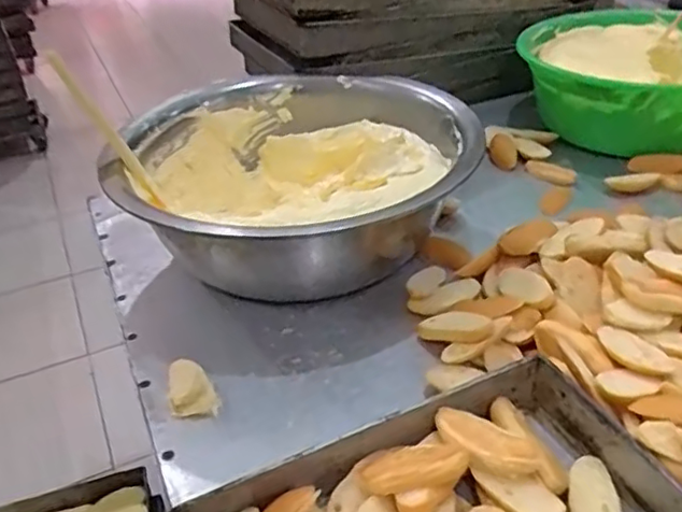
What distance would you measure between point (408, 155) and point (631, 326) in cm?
33.0

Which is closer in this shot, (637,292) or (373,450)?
(373,450)

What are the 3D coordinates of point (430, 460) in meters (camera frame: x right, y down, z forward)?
(0.073, 0.165, 0.534)

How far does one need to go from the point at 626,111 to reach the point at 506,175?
0.660 feet

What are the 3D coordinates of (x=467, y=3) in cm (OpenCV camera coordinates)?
(23.2, -46.2, 121.1)

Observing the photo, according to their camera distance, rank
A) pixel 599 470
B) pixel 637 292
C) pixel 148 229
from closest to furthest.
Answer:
1. pixel 599 470
2. pixel 637 292
3. pixel 148 229

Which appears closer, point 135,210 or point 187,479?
point 187,479

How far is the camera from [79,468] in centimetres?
165.8

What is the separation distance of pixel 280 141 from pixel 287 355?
1.287 ft

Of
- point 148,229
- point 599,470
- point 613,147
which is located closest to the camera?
point 599,470

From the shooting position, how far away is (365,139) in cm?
92.0

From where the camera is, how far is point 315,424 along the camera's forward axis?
2.161 feet

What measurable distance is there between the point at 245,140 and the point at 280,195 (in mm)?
100

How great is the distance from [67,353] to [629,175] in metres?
1.330

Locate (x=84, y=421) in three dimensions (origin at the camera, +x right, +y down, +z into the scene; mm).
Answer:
(-631, 406, 1625)

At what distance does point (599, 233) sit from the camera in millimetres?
788

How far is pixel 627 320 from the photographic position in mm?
671

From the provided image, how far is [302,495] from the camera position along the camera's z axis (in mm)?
532

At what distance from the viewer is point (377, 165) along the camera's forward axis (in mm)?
820

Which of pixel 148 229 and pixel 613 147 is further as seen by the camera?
pixel 613 147

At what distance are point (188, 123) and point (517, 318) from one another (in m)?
0.549

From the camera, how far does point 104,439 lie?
1642mm

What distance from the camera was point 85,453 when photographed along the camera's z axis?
1.646m
